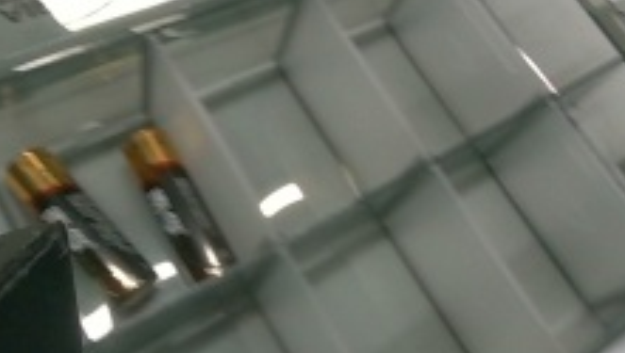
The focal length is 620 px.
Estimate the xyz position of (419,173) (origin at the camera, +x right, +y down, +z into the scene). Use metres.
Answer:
(0.029, -0.001, 0.166)

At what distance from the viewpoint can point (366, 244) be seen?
0.191 meters

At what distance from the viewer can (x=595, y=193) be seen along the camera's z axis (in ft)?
0.595

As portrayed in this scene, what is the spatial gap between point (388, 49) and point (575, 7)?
66 millimetres

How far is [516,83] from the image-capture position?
19.1cm

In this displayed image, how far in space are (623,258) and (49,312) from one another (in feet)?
0.537

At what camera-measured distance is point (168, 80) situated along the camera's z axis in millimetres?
159

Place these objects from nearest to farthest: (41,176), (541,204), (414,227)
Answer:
1. (41,176)
2. (414,227)
3. (541,204)

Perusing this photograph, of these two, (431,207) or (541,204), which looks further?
(541,204)

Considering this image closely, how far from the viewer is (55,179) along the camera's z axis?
0.522 feet

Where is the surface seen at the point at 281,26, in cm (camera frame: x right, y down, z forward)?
(-1.0, -5.0, 20.8)

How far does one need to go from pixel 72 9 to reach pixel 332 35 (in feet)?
0.284

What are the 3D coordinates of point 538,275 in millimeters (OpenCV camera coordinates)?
(76, 33, 204)

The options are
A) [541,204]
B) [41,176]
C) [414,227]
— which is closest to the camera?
[41,176]

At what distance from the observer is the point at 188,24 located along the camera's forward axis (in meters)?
0.160

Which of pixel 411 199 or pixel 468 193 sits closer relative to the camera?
pixel 411 199

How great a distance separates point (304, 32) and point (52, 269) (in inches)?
4.86

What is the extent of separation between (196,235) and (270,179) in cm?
3.5

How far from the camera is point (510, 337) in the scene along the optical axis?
0.535ft

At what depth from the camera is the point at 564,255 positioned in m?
0.203

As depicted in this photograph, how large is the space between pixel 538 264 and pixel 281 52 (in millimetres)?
112

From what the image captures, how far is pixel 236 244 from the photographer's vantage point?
0.165 metres

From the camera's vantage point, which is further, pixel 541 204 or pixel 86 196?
pixel 541 204
